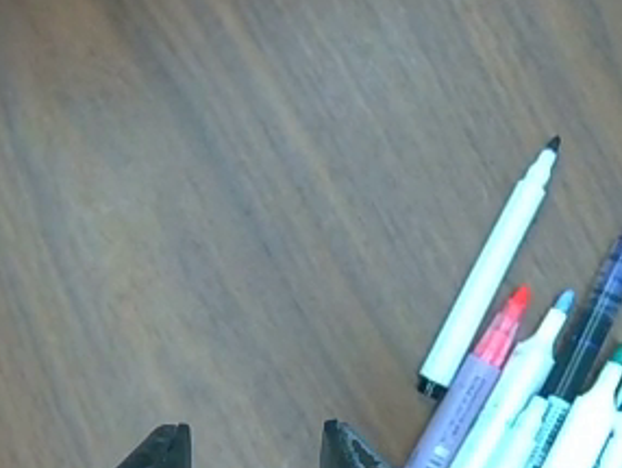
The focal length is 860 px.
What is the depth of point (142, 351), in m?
0.285
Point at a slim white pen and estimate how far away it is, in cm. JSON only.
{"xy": [477, 292], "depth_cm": 25.9}
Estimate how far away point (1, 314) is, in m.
0.294
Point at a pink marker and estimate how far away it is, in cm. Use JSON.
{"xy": [477, 375], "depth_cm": 25.7}
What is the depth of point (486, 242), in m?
0.266
